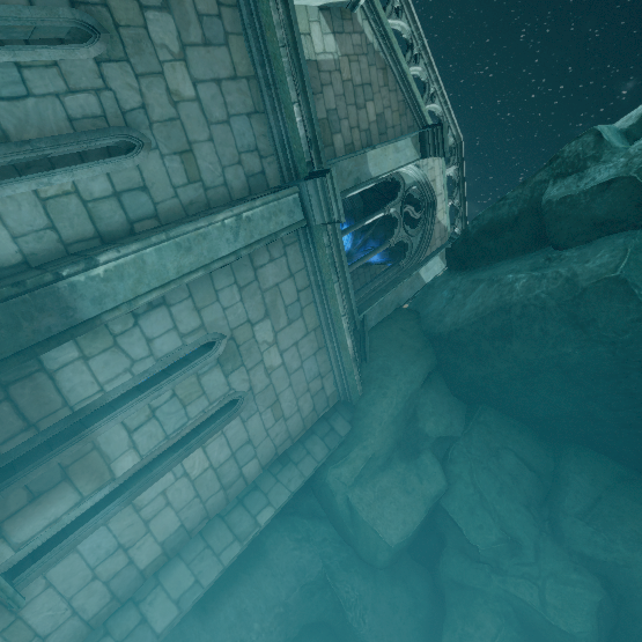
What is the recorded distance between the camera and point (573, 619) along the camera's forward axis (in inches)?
215

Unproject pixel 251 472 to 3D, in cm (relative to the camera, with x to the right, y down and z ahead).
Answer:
(-107, 231, 563)

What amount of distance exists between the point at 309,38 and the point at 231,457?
7228mm

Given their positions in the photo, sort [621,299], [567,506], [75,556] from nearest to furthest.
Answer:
[75,556], [621,299], [567,506]

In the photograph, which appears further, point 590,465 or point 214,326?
point 590,465

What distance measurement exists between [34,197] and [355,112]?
6.52m

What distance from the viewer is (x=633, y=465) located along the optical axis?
6.62 meters

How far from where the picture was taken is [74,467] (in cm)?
378

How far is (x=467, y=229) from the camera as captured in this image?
28.2 ft

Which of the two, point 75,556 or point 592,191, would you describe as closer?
point 75,556

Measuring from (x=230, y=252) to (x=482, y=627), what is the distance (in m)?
6.73

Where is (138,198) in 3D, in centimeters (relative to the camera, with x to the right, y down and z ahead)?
(-195, -131, 389)

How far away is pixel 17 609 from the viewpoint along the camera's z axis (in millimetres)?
3527

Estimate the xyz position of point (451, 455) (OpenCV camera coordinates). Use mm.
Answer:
(2341, 2415, 6745)

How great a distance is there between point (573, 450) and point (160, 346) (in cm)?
733

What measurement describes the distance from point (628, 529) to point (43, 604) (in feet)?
25.7

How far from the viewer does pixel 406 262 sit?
10.1 metres

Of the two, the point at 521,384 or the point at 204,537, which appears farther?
the point at 521,384

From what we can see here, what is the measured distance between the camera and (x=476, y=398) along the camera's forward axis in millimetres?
7283

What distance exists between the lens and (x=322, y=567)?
6.19m

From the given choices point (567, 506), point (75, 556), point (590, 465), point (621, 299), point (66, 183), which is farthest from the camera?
point (590, 465)

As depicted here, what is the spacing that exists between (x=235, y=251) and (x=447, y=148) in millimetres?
7099

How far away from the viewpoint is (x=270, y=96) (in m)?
4.87
